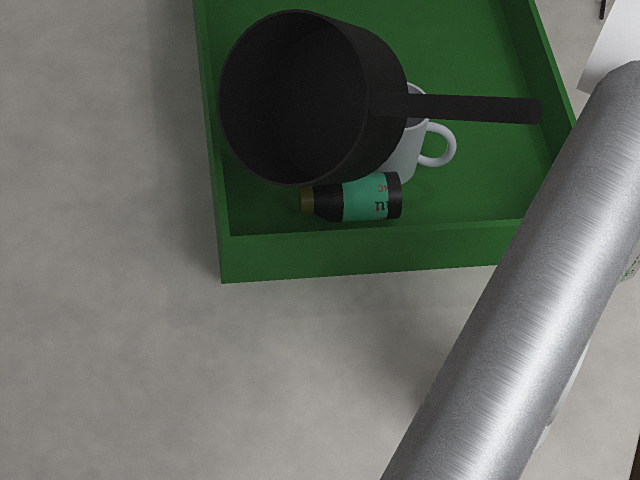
please estimate depth for the pot at [319, 98]
(in cm)
Answer:
The depth is 110.8 centimetres.
Is the point at [632, 268] out past 170 centimetres from the camera?
Answer:
no
Please report the distance between the lens and the point at [424, 148]. (in cm)
Answer:
121.5 centimetres, roughly.
Along the optical axis, what's the offset from the point at [526, 228] to the point at [455, 217], in cm?
Answer:
Roughly 52.5 centimetres farther from the camera.
Say the depth of the bottle at [354, 199]. (in cm)
Answer:
Roughly 110.9 centimetres from the viewpoint.
